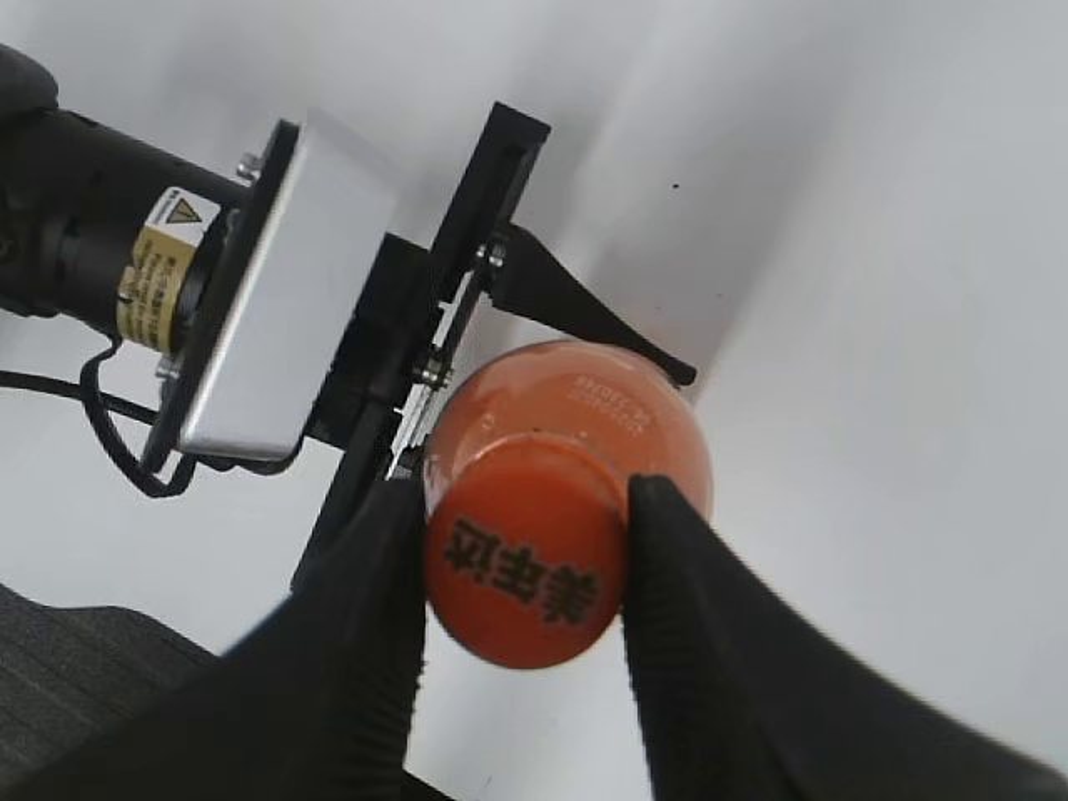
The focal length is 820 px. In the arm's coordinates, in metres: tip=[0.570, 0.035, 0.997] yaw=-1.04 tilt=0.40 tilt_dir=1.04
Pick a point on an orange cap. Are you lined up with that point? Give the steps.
Orange cap: pixel (526, 569)
Going straight down, the gripper lands at: (530, 541)
Gap right in the picture: about 0.001 m
Gap up in the picture: about -0.001 m
Picture right, in the arm's axes = (cos(yaw), sin(yaw)) = (cos(-1.04), sin(-1.04)) = (0.506, -0.862)
Picture up, in the arm's axes = (-sin(yaw), cos(yaw)) = (0.862, 0.506)
Move = gap right * picture right + gap up * picture up = 0.001 * (0.506, -0.862) + (-0.001) * (0.862, 0.506) = (0.000, -0.001) m
Goal = tip + move = (0.570, 0.035) + (0.000, -0.001) = (0.570, 0.034) m
Length of the move = sqrt(0.000^2 + (-0.001)^2) = 0.001 m
Lined up (within 0.02 m)? 0.001 < 0.02, so yes
